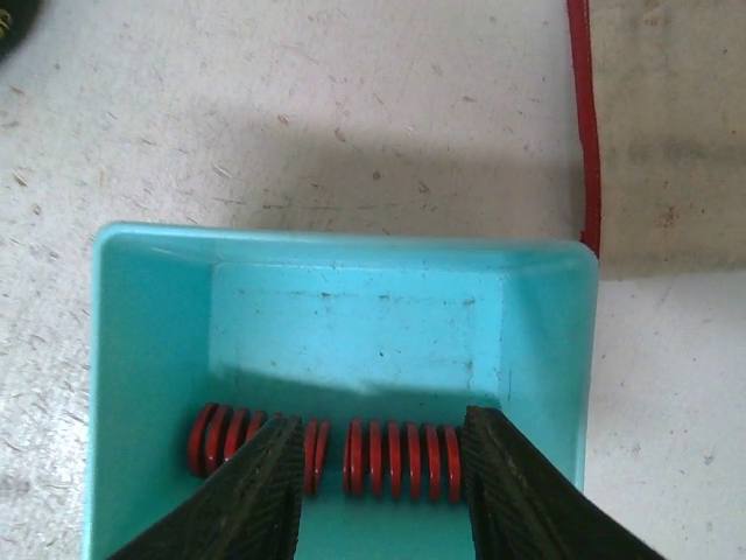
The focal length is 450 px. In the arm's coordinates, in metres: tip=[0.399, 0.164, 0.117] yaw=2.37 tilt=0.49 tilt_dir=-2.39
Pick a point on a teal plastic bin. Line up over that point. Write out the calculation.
Teal plastic bin: at (350, 303)
Spot straight below the gripper: (371, 359)
Offset right in the image ≈ -0.010 m
Offset up in the image ≈ 0.024 m
Image right, in the arm's axes = (cos(yaw), sin(yaw)) = (cos(2.37), sin(2.37)) = (-0.717, 0.697)
Image up, in the arm's axes = (-sin(yaw), cos(yaw)) = (-0.697, -0.717)
Move = offset right × image right + offset up × image up = -0.010 × (-0.717, 0.697) + 0.024 × (-0.697, -0.717) = (-0.010, -0.024) m
Target = tip + move = (0.399, 0.164) + (-0.010, -0.024) = (0.389, 0.140) m
Distance to move = √((-0.010)² + (-0.024)²) = 0.026 m
Lined up to begin with (within 0.02 m)? 0.026 ≥ 0.02, so no
